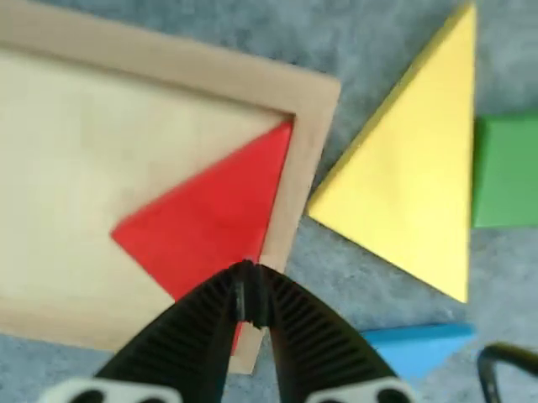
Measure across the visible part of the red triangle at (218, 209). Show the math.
Physical span: about 3.3 cm
Edges: (197, 173), (248, 257)
Span in pixels = sqrt((248 - 197)^2 + (257 - 173)^2) = 98 px
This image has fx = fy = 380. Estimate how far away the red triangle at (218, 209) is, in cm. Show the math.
Depth = focal length * physical span / span in pixels = 380 * 3.3 / 98 = 12.8 cm
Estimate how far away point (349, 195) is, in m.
0.114
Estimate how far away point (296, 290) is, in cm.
10.6
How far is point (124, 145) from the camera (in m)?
0.115
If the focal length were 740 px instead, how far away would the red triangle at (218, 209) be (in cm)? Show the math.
Depth = focal length * physical span / span in pixels = 740 * 3.3 / 98 = 24.9 cm
